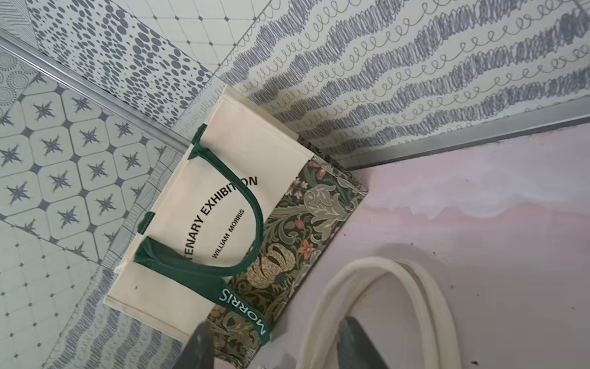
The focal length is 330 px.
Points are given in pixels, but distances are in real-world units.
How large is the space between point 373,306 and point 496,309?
0.441 feet

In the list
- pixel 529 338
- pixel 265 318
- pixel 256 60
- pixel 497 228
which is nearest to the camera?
pixel 529 338

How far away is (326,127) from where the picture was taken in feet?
1.778

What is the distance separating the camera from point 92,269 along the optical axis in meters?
0.759

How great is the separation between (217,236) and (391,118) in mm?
300

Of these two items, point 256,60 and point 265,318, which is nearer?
point 256,60

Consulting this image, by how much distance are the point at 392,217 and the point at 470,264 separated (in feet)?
0.383

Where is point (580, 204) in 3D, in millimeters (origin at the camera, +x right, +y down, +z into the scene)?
(224, 13, 279)

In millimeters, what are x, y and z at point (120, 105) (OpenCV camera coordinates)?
(-444, -187, 794)

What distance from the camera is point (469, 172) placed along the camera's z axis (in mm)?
374

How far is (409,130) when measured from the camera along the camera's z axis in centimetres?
46.8

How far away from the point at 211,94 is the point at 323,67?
263mm

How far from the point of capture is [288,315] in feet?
1.726

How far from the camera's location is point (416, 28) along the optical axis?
1.037ft

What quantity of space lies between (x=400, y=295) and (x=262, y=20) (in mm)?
330

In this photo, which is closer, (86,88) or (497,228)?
(497,228)

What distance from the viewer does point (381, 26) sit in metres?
0.328

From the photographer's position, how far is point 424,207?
1.324 feet

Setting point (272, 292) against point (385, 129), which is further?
point (272, 292)

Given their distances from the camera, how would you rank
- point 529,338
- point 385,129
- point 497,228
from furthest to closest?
point 385,129
point 497,228
point 529,338

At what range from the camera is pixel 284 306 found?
53.6 centimetres

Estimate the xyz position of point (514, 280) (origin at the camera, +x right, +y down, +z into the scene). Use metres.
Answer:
(0.180, 0.072, 0.296)

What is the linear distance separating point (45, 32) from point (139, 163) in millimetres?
338
